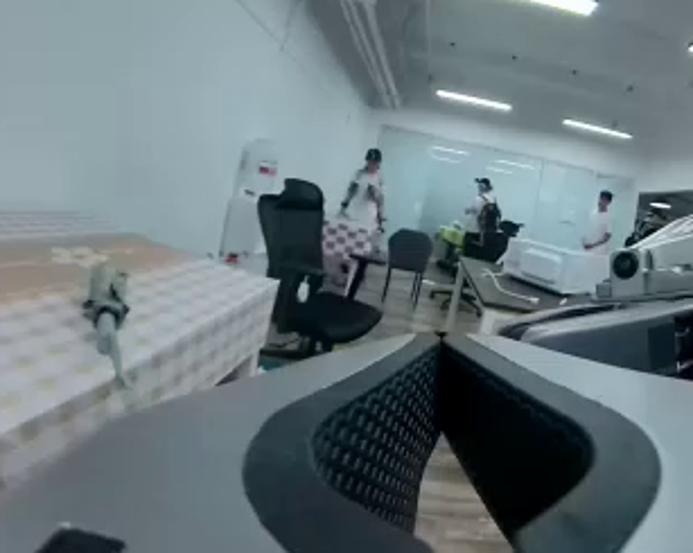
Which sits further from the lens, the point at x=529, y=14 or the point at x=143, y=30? The point at x=529, y=14.
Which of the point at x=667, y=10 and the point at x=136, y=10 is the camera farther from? The point at x=667, y=10.
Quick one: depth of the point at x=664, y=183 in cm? Roughly 411 cm.
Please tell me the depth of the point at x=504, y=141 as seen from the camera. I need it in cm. Roughly 500 cm.
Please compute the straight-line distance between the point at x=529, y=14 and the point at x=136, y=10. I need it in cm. Roughly 427 cm.
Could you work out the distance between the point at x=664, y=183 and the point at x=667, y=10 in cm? Roughly 335 cm.
